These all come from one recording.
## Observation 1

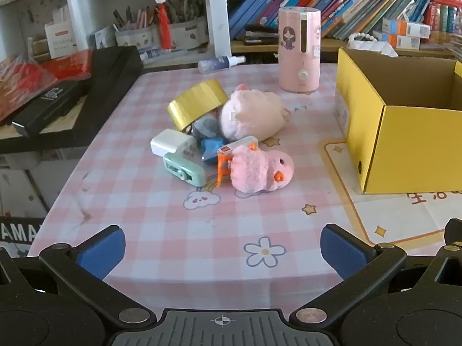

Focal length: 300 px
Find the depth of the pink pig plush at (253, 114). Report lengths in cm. ~39.5 centimeters
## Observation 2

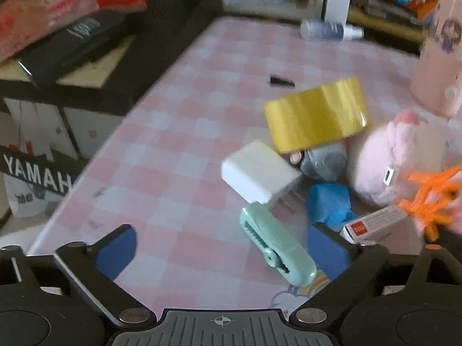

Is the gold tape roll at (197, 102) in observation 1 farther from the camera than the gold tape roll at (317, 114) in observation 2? Yes
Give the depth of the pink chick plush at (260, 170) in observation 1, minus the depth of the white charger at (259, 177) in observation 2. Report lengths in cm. 10.4 centimeters
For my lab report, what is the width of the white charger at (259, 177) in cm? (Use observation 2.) ~5.3 centimeters
